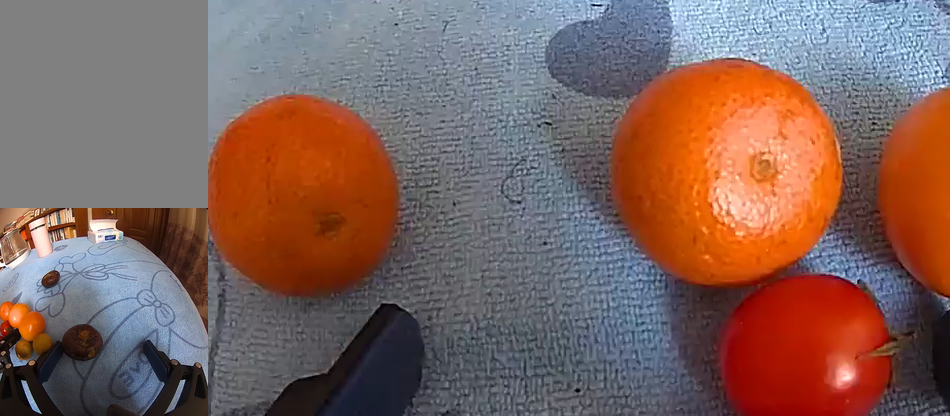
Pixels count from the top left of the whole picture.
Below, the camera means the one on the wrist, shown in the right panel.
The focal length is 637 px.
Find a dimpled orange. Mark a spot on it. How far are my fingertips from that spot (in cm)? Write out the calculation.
Where the fingertips would meet: at (669, 300), depth ≈ 13.1 cm
Dimpled orange: at (727, 171), depth ≈ 9.4 cm
Forward = object depth - fingertip depth = 9.4 - 13.1 = -3.7 cm
Right of the fingertips ≈ 0.9 cm
Down from the fingertips ≈ -2.9 cm
Total distance = √(forward² + right² + down²) = √((-3.7)² + 0.9² + (-2.9)²) = 4.8 cm
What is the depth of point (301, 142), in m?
0.098
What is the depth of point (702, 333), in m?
0.109
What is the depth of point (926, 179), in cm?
9.7
